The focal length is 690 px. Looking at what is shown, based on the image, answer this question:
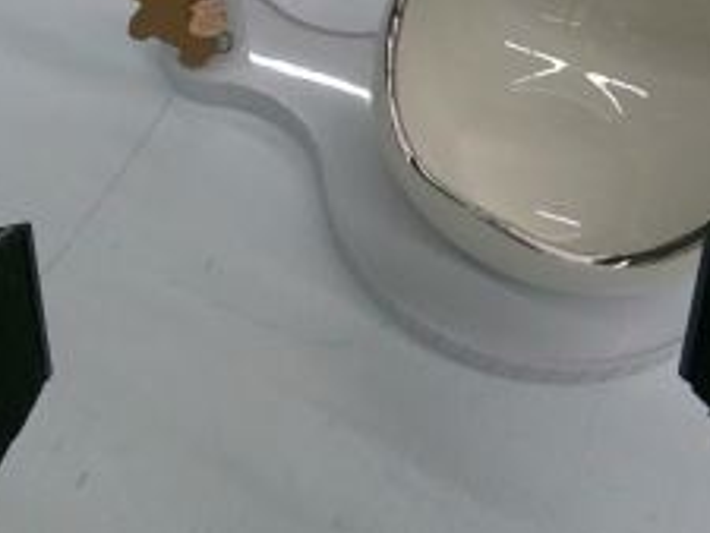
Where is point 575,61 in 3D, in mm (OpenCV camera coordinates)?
(81, -76, 256)

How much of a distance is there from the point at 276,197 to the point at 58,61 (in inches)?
5.01

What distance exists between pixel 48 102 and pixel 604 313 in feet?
0.800

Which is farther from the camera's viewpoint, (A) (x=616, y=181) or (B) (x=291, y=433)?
(A) (x=616, y=181)

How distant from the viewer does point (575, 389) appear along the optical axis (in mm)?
250

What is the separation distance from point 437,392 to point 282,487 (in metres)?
0.062

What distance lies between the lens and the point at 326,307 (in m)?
0.257

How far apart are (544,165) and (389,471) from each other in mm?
127

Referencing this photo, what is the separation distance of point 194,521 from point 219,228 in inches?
4.26

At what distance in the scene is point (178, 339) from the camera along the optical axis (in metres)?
0.249

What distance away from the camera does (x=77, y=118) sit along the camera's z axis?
28.8 centimetres

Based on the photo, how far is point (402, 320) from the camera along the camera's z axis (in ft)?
0.826

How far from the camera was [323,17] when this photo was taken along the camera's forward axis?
30.9cm

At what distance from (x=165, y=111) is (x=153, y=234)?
0.200ft

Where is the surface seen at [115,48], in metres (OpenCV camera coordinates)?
(-0.112, -0.102, 0.306)

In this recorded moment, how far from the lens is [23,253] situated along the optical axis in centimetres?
8.0

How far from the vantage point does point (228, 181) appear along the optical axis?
278 millimetres

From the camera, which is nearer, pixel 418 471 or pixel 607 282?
pixel 607 282

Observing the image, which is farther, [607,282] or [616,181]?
[616,181]

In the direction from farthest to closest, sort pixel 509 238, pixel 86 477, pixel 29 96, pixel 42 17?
1. pixel 42 17
2. pixel 29 96
3. pixel 86 477
4. pixel 509 238

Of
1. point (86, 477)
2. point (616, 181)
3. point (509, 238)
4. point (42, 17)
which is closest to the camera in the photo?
point (509, 238)

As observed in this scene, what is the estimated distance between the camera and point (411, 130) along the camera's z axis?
233mm

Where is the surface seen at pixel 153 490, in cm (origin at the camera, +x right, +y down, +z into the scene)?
(-6.8, 7.5, 22.7)
